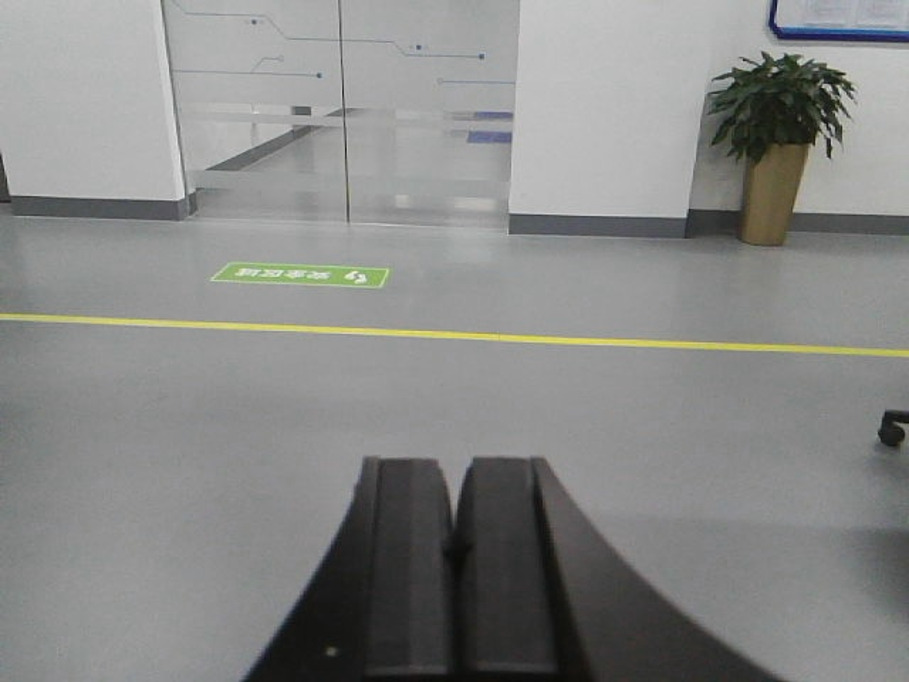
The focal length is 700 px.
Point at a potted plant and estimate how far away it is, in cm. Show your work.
Position in the image: (784, 103)
Endpoints: (740, 235), (794, 56)
Size in pixels = √((794 - 740)² + (235 - 56)²) = 187 px
Real size ≈ 91.1 cm
Depth = focal length × real size / size in pixels = 700 × 91.1 / 187 = 341.0 cm
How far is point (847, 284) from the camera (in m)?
3.094
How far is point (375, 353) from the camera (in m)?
2.367
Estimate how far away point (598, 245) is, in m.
3.645
